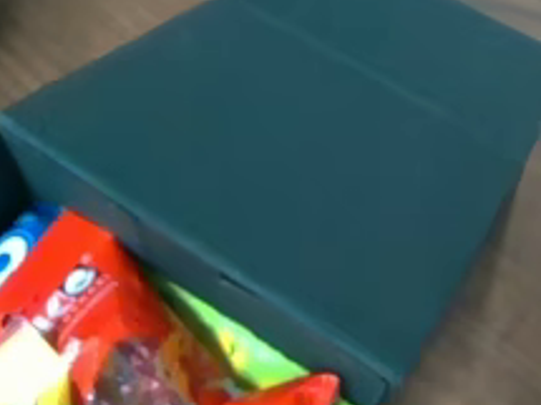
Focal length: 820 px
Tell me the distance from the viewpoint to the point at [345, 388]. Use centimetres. 33.1 centimetres.
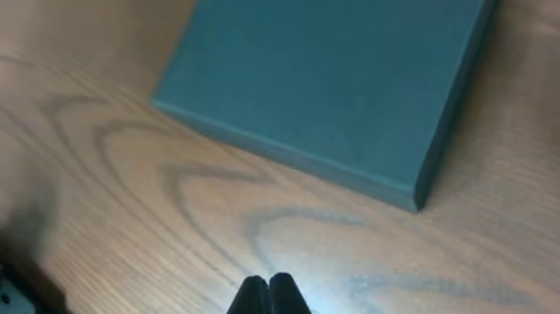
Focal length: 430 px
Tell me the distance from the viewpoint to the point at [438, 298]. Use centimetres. 29.4 centimetres.
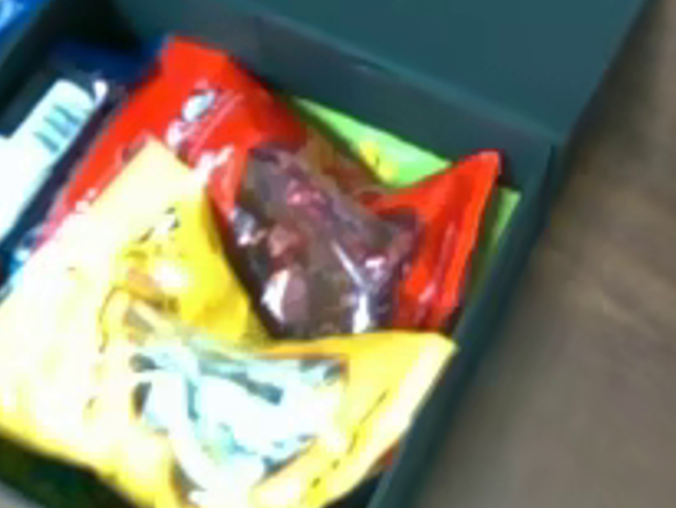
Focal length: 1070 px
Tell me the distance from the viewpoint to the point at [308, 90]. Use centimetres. 41.7 centimetres.
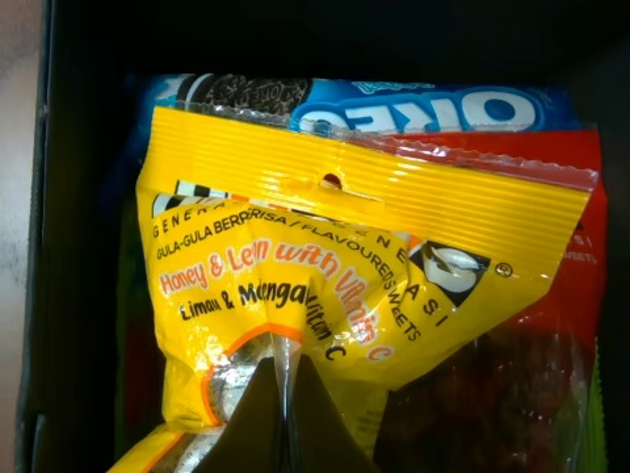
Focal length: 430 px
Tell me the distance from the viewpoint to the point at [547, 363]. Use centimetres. 12.7 centimetres.
